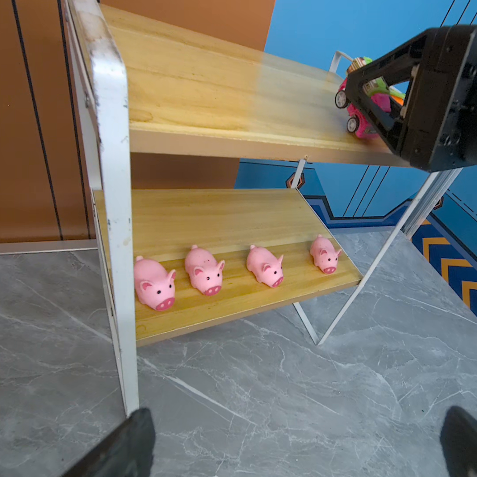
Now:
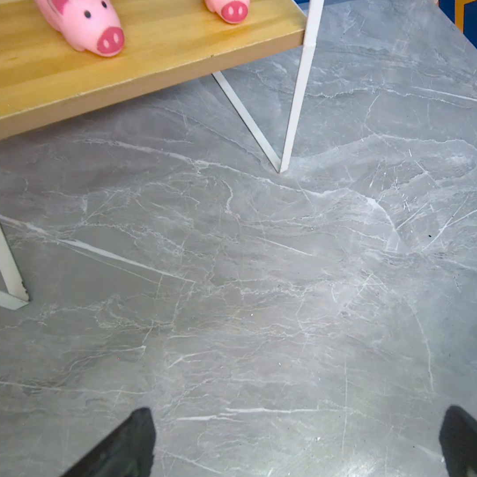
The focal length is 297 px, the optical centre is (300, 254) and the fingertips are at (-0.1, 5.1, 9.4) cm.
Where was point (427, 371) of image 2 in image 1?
out of view
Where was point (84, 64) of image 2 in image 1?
[261, 289]
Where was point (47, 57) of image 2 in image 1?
[245, 284]
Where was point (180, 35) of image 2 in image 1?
[303, 277]
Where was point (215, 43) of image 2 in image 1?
[319, 283]
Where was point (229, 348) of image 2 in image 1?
out of view
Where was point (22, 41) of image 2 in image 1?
[233, 274]
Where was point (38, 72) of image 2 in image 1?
[242, 292]
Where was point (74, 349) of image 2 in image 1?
[164, 471]
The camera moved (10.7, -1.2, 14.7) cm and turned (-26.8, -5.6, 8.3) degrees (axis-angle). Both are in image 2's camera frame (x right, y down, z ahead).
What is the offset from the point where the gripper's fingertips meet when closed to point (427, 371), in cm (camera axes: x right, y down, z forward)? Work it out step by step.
Same point in image 1: out of view, so can't triangulate
Depth ≈ 31.2 cm
Right of the camera ≈ 13.4 cm
Down from the camera ≈ 11.5 cm
From the fingertips = (right, down, depth) - fingertips = (13.4, 11.5, 31.2) - (-0.1, 5.1, 9.4) = (13.5, 6.4, 21.8) cm
Between the fingers? no
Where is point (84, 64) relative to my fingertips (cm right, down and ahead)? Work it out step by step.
Same point in image 1: (261, 289)
Lens distortion: small
With the camera's turn undone = (261, 289) rotated by (26.8, 5.6, -8.3) degrees = (285, 150)
Parallax in x = 285 - 84 = 201 px
Pixels from centre = 285 - 300 = -15 px
Depth = (focal length × move right - pixels from centre × move ahead) / parallax = (297 × 10.7 - (-15) × 14.7) / 201 = (3177.9 - (-220.5)) / 201 = 3398.4 / 201 = 16.9 cm
Right of the camera ≈ -12.3 cm
Down from the camera ≈ -10.2 cm
From the fingertips = (right, down, depth) - fingertips = (-12.3, -10.2, 16.9) - (-0.1, 5.1, 9.4) = (-12.2, -15.3, 7.5) cm
Between the fingers? no
